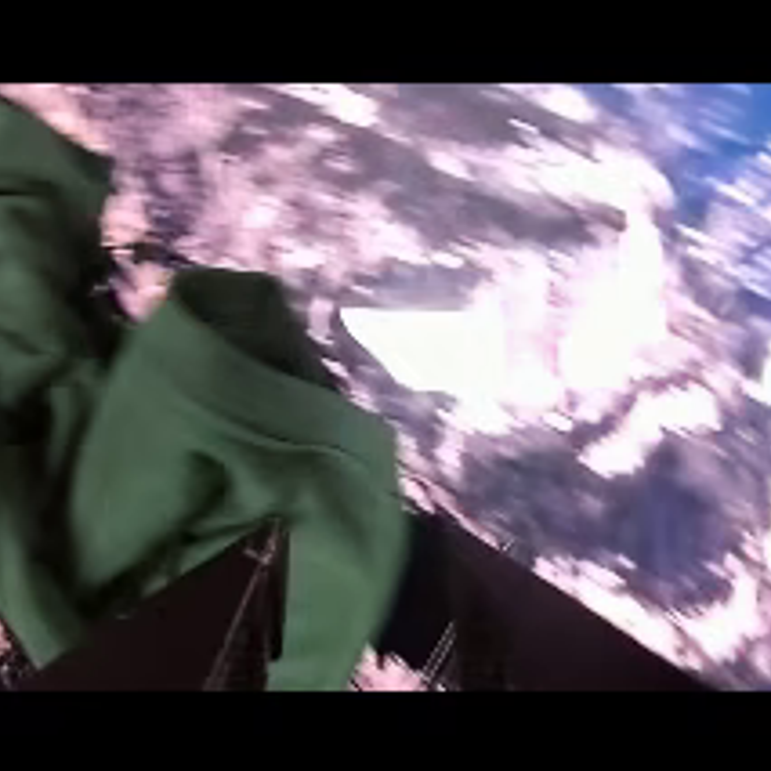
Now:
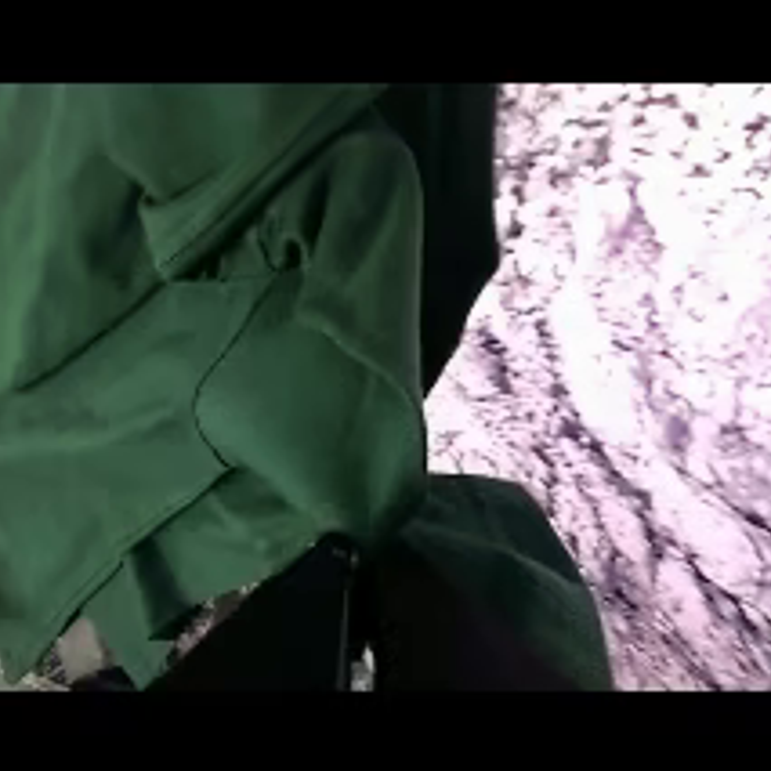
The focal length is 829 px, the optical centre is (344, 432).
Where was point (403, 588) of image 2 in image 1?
on the gripper
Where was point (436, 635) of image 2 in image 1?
on the gripper
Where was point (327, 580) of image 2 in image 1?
on the gripper
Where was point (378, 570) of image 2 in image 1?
on the gripper
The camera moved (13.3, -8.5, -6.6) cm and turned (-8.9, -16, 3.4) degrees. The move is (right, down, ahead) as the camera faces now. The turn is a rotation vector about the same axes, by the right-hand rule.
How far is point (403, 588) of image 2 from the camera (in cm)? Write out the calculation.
In image 1: it moves with the camera, so can't triangulate
Depth: about 12.9 cm
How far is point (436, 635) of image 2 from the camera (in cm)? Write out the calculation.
In image 1: it moves with the camera, so can't triangulate
Depth: about 11.2 cm
